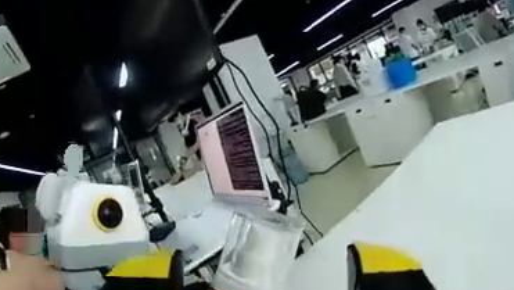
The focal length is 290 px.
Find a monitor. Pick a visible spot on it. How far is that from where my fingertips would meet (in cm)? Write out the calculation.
Where the fingertips would meet: at (289, 238), depth: about 12.8 cm
Monitor: at (229, 149), depth: about 73.1 cm
Forward = object depth - fingertip depth = 73.1 - 12.8 = 60.3 cm
Right of the fingertips: about -10.1 cm
Down from the fingertips: about 2.0 cm
Straight-line distance = sqrt(forward^2 + right^2 + down^2) = sqrt(60.3^2 + (-10.1)^2 + 2.0^2) = 61.2 cm
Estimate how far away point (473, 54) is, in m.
2.351
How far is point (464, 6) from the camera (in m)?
3.620
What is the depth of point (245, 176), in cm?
68.4
